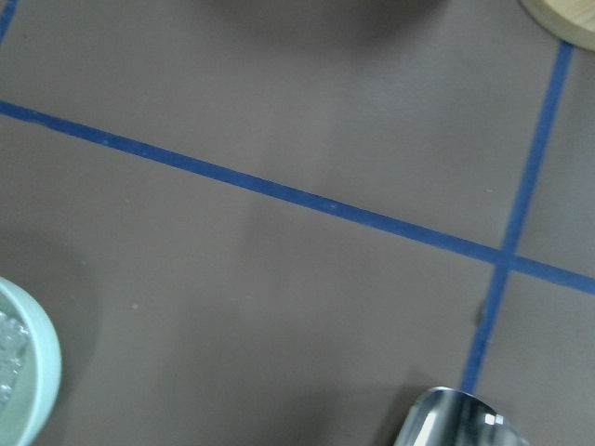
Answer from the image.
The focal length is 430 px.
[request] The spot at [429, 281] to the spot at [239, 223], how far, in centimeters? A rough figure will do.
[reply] ~13 centimeters
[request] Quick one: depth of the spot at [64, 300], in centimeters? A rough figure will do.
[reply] ~29 centimeters
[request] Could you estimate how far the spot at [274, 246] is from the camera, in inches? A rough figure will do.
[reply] ~11 inches
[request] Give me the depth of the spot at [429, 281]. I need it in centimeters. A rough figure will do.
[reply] ~28 centimeters
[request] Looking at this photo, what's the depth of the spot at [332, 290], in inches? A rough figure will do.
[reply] ~11 inches
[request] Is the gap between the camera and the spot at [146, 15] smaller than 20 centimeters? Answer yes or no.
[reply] no
